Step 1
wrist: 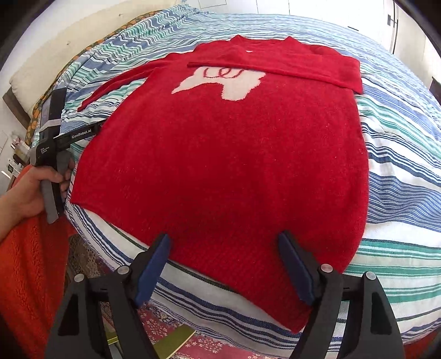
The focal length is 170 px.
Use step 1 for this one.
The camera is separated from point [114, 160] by 14.1 cm.
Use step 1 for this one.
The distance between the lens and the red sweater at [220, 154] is 12.2 cm.
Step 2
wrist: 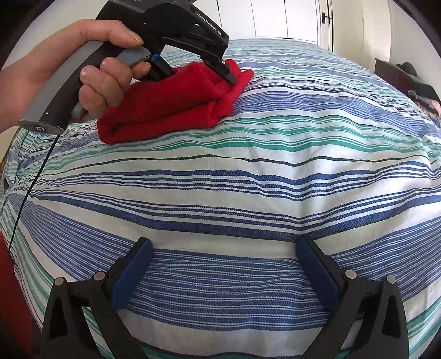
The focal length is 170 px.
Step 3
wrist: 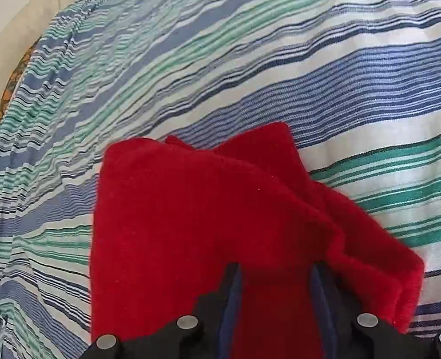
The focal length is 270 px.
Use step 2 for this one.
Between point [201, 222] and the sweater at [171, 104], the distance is 13.8 cm.
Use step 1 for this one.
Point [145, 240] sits 10.6 cm from the camera.
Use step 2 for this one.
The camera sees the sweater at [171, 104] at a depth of 16.6 cm.
